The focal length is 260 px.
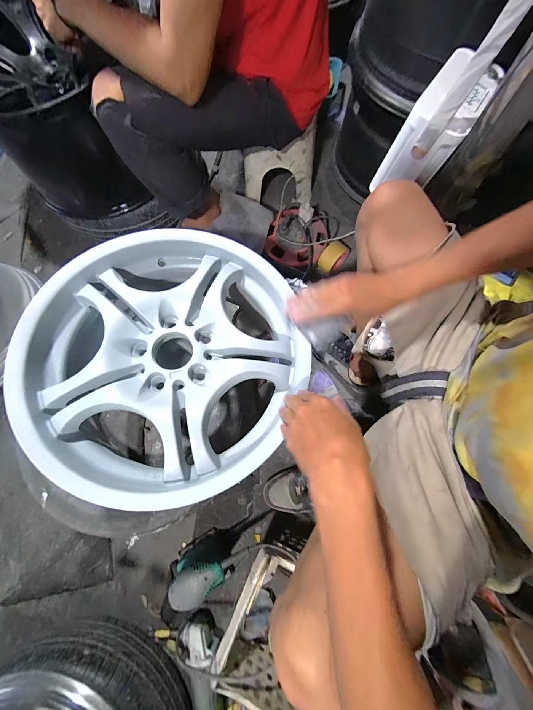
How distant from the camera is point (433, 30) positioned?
511 mm

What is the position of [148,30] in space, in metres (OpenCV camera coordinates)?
(-0.193, -0.531, 0.420)

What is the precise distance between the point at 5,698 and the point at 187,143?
3.765ft

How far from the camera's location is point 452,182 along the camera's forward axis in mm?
517

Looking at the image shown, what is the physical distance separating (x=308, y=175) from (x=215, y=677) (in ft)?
4.160

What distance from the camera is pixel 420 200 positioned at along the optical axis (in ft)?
1.383

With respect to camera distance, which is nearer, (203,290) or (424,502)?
(424,502)

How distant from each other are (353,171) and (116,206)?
2.516 ft

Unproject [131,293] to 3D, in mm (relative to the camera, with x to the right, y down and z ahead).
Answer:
(-238, -109, 453)

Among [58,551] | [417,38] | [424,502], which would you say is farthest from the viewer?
[58,551]

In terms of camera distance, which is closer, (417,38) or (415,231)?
(415,231)

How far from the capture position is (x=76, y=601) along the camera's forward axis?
638 mm

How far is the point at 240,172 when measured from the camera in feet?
3.164

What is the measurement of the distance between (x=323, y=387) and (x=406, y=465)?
38.0 cm

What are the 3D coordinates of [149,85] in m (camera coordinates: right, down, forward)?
(-0.215, -0.494, 0.471)

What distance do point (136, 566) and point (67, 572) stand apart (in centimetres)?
17.4

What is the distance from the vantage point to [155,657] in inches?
22.82

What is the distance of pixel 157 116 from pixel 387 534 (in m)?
0.812

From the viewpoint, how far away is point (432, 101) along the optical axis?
0.411 metres

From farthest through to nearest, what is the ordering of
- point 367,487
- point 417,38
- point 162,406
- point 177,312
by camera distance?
1. point 417,38
2. point 177,312
3. point 162,406
4. point 367,487

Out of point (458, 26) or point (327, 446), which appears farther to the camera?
point (458, 26)

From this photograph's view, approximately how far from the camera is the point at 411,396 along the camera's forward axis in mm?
411

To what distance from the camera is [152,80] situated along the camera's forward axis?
0.466 meters
